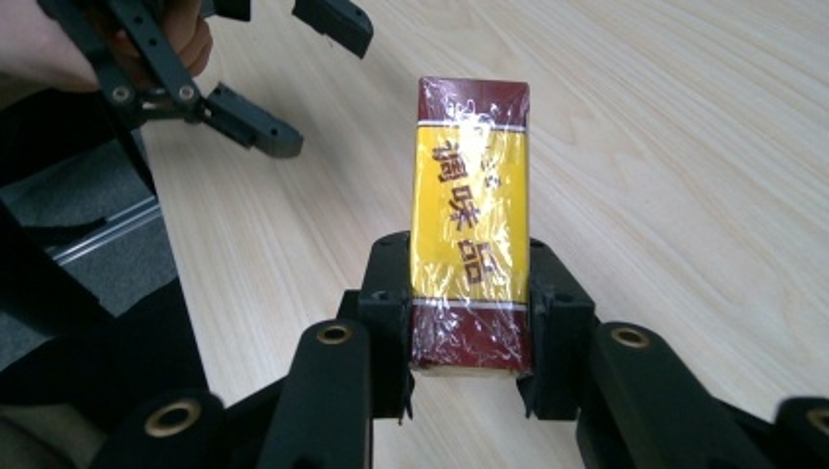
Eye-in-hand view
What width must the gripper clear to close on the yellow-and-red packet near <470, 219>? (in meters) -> 0.02 m
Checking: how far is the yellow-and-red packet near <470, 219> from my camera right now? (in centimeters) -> 9 cm
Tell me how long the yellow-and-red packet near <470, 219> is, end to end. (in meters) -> 0.06 m
